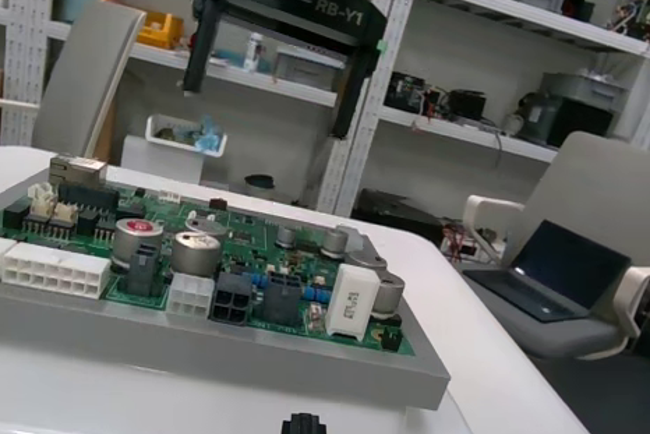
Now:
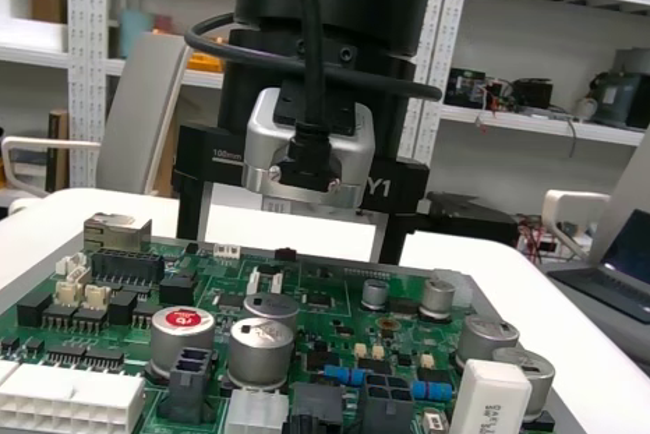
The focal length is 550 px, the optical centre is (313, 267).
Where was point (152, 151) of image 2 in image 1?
[95, 118]
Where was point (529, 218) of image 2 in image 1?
[454, 222]
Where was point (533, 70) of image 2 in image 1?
[469, 83]
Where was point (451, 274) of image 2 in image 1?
[350, 229]
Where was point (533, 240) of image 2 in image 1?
[456, 243]
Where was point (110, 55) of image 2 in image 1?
[54, 17]
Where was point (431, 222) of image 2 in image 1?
[361, 216]
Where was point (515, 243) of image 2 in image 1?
[439, 244]
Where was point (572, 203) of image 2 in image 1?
[491, 209]
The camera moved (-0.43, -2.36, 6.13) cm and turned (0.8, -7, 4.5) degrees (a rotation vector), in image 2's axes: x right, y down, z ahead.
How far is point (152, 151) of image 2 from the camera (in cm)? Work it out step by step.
In image 1: (95, 118)
Lens distortion: small
With the camera's turn undone = (95, 118) rotated by (-0.8, 7, -4.5) degrees = (160, 146)
Disparity in x = 160 - 152 = 8 px, too small to triangulate
Depth: about 99.7 cm
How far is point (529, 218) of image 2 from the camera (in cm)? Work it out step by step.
In image 1: (454, 222)
Lens distortion: small
With the camera's turn undone = (454, 222) rotated by (-0.8, 7, -4.5) degrees = (524, 214)
Disparity in x = 524 - 529 = -5 px, too small to triangulate
Depth: about 282.6 cm
